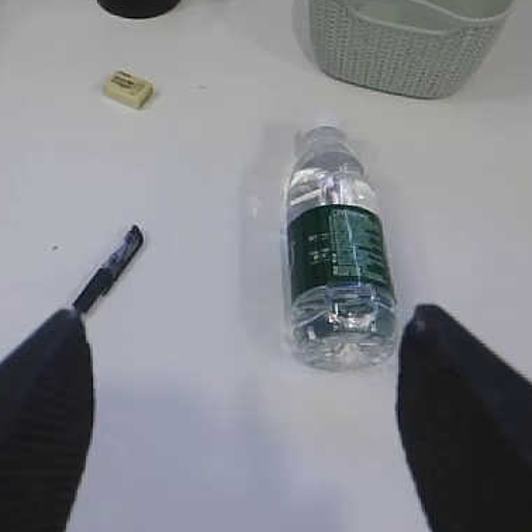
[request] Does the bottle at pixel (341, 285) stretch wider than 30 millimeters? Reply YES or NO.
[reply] YES
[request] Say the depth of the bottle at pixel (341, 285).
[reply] Depth: 38.1 centimeters.
